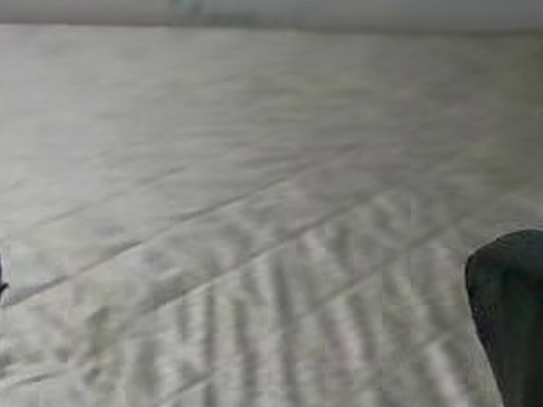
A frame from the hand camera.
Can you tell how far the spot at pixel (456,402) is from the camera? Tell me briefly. Estimated at 592 mm.
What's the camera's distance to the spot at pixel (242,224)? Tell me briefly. The depth is 787 mm.
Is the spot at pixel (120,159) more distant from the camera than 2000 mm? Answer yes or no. No.
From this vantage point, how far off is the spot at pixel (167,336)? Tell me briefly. Approximately 627 mm.
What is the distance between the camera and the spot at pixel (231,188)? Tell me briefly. It's roughly 849 mm from the lens.
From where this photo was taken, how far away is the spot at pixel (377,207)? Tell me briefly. I'd estimate 836 mm.
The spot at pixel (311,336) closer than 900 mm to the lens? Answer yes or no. Yes.
